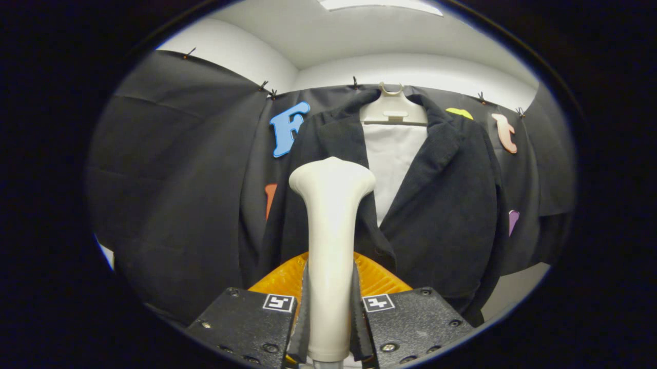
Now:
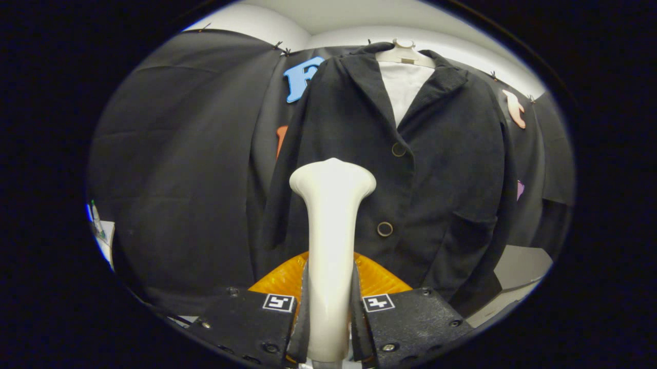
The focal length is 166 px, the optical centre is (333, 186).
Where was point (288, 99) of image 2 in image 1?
[275, 153]
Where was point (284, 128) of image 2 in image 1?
[273, 186]
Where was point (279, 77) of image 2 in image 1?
[265, 126]
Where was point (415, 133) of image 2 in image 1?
[399, 230]
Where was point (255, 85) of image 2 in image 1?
[242, 133]
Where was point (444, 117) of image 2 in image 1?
[435, 204]
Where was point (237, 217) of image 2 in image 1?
[230, 270]
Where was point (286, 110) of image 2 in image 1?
[273, 166]
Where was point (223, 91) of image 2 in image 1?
[210, 139]
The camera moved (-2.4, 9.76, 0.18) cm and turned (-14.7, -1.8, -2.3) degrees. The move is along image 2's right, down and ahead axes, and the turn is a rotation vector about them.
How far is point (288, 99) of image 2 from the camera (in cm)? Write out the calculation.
In image 1: (275, 153)
Lens distortion: too large to triangulate
Estimated depth: about 71.3 cm
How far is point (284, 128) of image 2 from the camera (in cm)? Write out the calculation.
In image 1: (273, 186)
Lens distortion: too large to triangulate
Estimated depth: about 72.5 cm
